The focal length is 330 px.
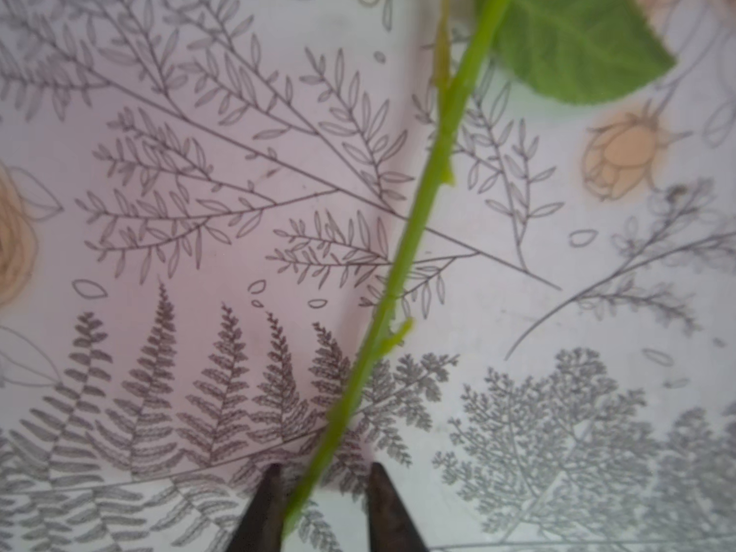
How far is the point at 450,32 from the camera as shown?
84 millimetres

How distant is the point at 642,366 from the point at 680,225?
0.036 metres

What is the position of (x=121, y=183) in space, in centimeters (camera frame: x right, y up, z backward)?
(-6.4, 2.2, -7.9)

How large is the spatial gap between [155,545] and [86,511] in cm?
2.3

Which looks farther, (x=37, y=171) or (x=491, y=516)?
(x=491, y=516)

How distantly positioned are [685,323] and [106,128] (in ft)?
0.522

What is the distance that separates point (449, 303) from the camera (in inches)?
3.60

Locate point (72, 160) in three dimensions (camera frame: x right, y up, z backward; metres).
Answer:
(-0.076, 0.028, -0.077)

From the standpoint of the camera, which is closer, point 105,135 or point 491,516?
point 105,135

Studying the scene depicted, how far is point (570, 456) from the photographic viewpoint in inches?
3.95

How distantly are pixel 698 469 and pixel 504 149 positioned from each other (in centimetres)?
10.3

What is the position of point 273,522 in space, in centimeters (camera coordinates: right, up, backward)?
(-2.1, -5.1, -6.9)

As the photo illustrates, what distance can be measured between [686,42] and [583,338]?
0.070 meters

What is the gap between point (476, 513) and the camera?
0.099m

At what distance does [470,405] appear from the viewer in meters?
0.095

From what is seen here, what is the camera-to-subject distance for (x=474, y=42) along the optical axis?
8.4 cm

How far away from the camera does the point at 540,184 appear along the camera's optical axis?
91mm

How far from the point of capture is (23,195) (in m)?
0.076

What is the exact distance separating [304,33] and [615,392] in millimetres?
121

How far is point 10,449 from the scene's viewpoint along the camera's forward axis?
8.2 centimetres
